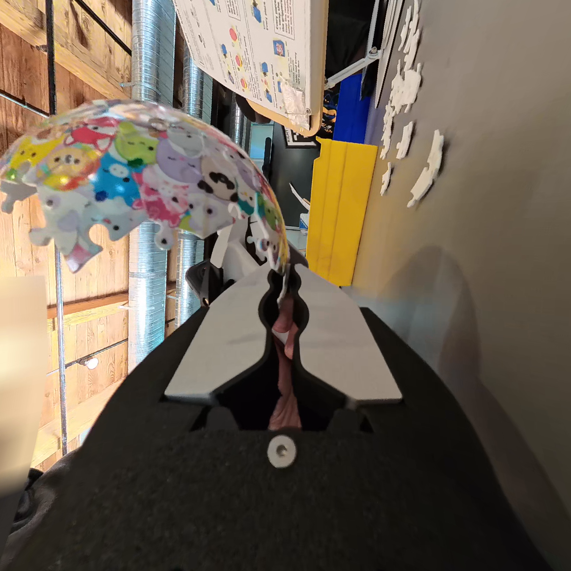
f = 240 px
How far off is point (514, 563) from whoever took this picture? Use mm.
37 mm

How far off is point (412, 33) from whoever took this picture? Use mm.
248 mm

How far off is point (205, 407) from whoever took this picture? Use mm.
61 mm

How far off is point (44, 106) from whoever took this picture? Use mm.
2251 mm

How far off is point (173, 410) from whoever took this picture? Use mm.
60 mm

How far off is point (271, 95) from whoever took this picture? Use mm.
533 mm

